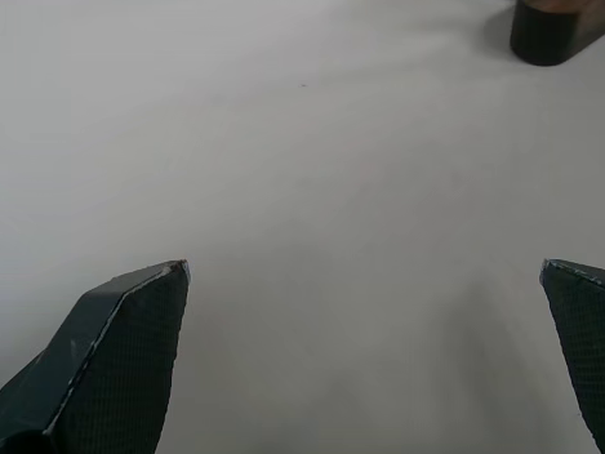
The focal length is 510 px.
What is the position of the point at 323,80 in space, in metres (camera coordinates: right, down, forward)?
(0.008, -0.054, 0.187)

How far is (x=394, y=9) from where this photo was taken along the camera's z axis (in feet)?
0.681

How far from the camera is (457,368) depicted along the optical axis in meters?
0.113

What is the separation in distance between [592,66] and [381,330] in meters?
0.123

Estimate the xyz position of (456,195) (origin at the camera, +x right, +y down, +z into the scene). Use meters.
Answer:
(0.044, -0.009, 0.145)

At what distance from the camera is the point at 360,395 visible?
114 mm

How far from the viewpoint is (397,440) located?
0.106 meters

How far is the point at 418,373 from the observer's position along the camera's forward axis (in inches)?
4.51

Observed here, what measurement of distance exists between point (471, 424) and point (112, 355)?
7.4 cm

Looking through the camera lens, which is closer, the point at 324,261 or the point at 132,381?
the point at 132,381

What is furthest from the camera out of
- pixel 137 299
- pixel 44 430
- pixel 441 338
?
pixel 441 338

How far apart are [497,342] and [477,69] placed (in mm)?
106

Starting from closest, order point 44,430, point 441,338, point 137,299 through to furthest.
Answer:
point 44,430 < point 137,299 < point 441,338

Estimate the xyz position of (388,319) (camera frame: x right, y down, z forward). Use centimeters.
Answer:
(2.1, 2.3, 12.4)

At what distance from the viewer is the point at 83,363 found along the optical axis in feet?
0.205

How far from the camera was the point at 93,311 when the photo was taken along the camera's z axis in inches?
2.82

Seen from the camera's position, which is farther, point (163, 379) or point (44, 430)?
point (163, 379)

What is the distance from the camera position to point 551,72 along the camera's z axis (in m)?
0.171

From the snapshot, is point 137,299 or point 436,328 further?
point 436,328

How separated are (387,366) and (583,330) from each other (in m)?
0.045

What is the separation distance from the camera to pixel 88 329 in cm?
6.8

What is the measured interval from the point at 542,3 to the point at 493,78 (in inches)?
1.06

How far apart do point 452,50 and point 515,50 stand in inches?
0.88
